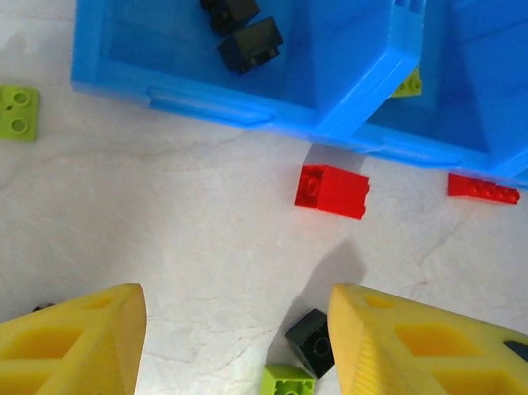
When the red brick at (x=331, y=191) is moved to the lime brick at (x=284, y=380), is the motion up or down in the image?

down

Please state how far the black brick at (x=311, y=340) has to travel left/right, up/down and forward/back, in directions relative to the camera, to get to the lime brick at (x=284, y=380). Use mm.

left 19 millimetres, then down 23 millimetres, then back 8 millimetres

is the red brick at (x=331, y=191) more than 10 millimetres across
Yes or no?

yes

